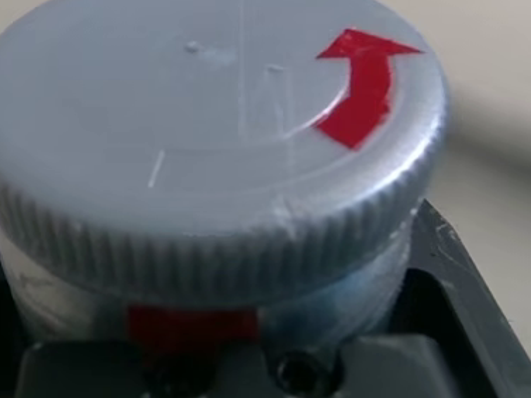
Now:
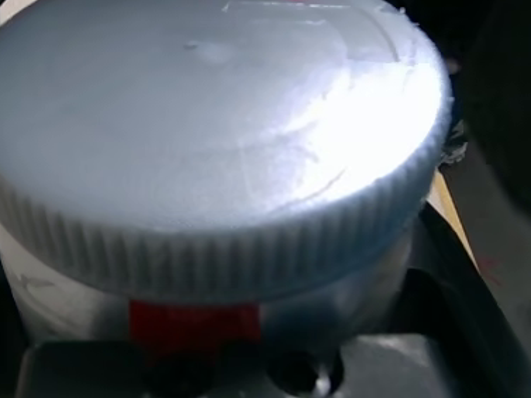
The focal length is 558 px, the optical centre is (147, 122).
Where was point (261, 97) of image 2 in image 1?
moved
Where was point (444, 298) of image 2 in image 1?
on the gripper
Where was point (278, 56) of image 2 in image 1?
moved
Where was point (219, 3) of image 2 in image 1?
moved
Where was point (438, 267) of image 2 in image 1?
on the gripper
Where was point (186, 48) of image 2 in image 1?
moved
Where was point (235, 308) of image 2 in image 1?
on the gripper
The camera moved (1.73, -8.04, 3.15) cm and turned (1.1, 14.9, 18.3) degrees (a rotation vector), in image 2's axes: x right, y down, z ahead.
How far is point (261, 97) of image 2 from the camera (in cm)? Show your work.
Match in image 1: it moved, so can't triangulate
Depth ~ 6.7 cm
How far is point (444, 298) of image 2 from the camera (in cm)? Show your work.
Match in image 1: it moves with the camera, so can't triangulate
Depth ~ 7.5 cm
